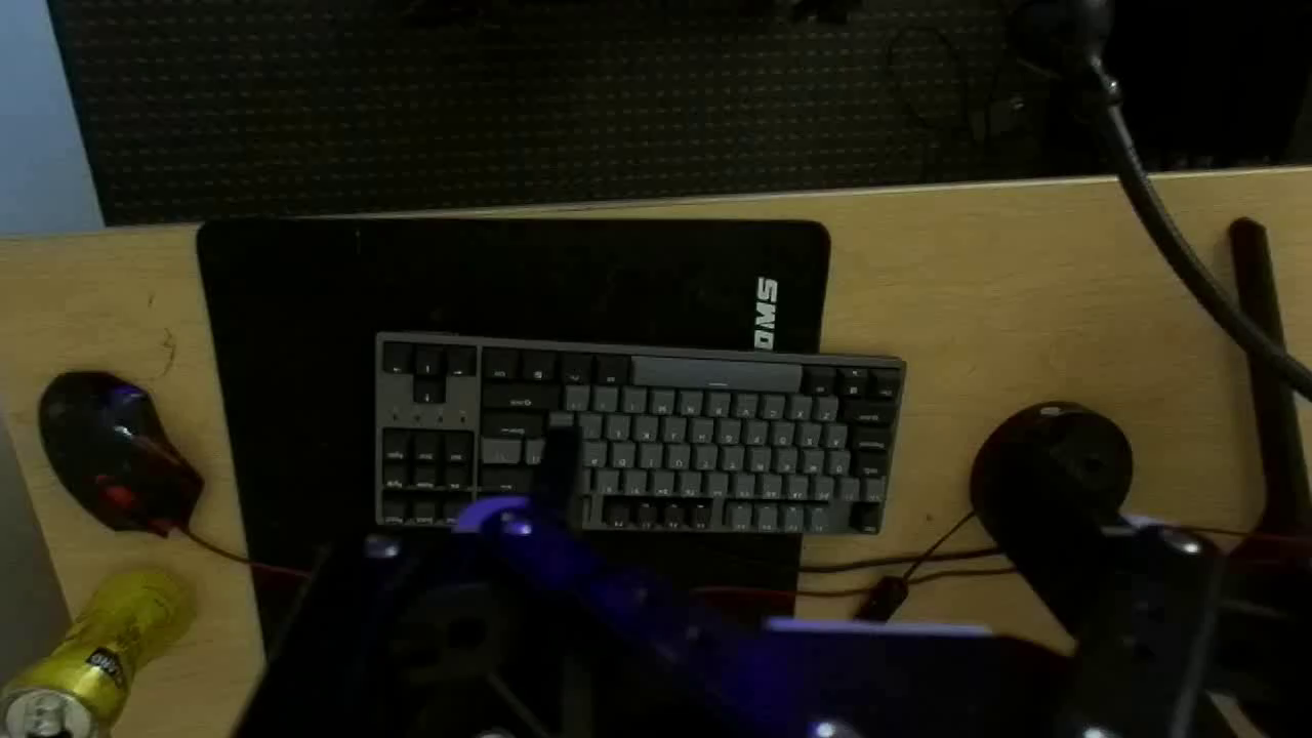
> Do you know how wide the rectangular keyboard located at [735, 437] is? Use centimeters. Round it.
about 13 centimeters
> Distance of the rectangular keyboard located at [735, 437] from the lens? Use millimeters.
about 535 millimeters
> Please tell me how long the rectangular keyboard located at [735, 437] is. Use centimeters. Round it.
about 36 centimeters
